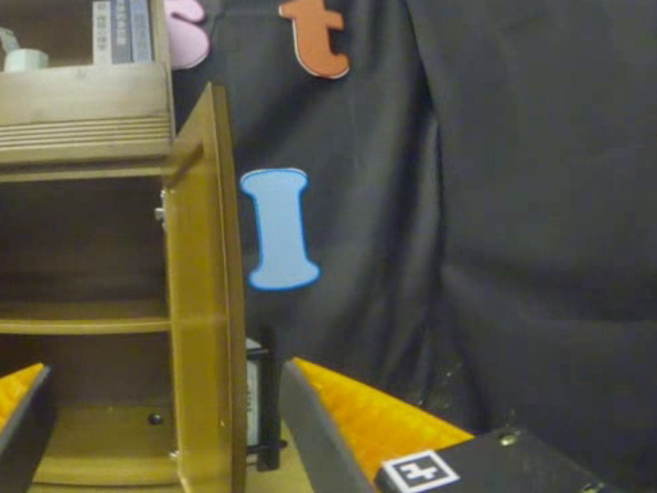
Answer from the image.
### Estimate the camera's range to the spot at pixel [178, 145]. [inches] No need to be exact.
Maybe 14 in.

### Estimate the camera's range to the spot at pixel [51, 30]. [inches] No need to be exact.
Maybe 29 in.

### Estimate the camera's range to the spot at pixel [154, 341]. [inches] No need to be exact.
Maybe 32 in.

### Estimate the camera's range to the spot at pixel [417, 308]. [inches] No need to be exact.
Maybe 44 in.

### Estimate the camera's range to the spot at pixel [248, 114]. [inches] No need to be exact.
Maybe 38 in.

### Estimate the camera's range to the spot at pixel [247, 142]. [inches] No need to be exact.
Maybe 38 in.

